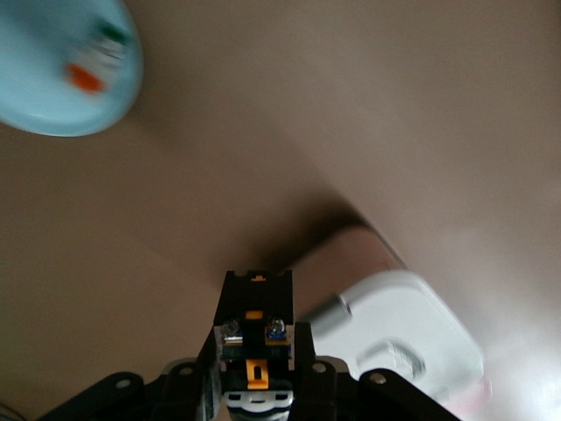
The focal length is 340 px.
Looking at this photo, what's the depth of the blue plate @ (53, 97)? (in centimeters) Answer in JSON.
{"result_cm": 36.5}
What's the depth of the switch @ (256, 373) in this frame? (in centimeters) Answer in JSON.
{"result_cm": 12.9}
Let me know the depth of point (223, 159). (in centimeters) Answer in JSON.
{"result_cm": 43.8}
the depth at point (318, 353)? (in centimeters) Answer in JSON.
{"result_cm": 44.0}
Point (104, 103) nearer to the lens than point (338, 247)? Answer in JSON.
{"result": true}
